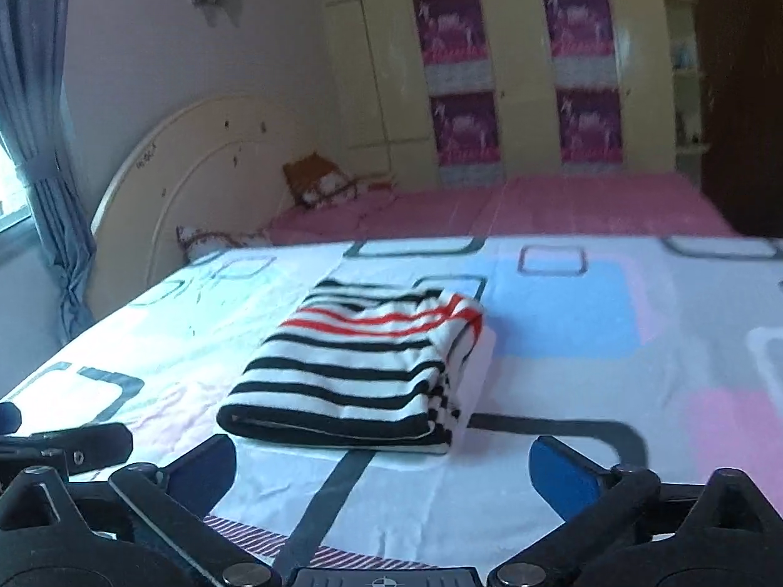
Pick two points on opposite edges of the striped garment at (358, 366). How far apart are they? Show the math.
Real size ≈ 19.6 cm
Opposite edges: (254, 357), (460, 375)
Size in the image = √((460 − 254)² + (375 − 357)²) = 207 px
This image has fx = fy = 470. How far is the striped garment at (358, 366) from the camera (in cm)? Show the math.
Distance = focal length × real size ÷ size in the image = 470 × 19.6 ÷ 207 = 44.5 cm
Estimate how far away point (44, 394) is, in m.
0.515
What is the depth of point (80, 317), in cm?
103.8
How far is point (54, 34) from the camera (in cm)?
81.8
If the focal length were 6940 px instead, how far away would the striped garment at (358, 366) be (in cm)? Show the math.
Distance = focal length × real size ÷ size in the image = 6940 × 19.6 ÷ 207 = 657.1 cm
